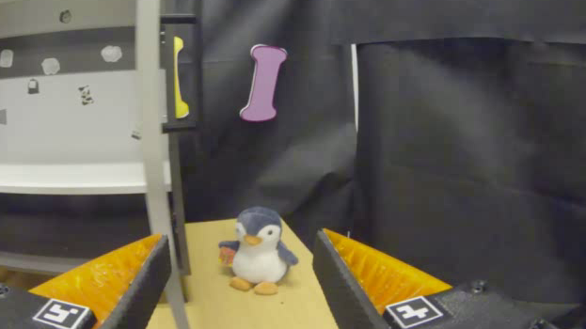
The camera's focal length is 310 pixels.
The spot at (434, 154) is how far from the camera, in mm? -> around 804 mm
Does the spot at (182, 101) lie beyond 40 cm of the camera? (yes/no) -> yes
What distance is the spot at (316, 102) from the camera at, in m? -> around 1.076 m
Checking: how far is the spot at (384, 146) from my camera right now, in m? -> around 0.943 m
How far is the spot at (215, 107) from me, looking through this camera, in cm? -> around 92.8 cm
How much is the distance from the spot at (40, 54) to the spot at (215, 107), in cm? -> around 56.9 cm
